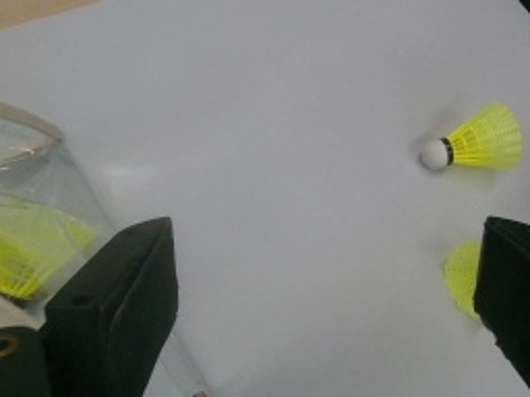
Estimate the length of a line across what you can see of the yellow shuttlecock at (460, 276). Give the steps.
True span ≈ 5.5 cm
Edges: (460, 308), (462, 244)
Span in pixels = sqrt((462 - 460)^2 + (308 - 244)^2) = 64 px
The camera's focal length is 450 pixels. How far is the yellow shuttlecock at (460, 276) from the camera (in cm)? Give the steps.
Depth = focal length * true span / span in pixels = 450 * 5.5 / 64 = 38.7 cm
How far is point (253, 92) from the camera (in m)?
0.398
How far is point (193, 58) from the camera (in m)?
0.391
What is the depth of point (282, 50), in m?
0.422
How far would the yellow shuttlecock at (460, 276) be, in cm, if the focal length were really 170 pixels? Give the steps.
Depth = focal length * true span / span in pixels = 170 * 5.5 / 64 = 14.6 cm
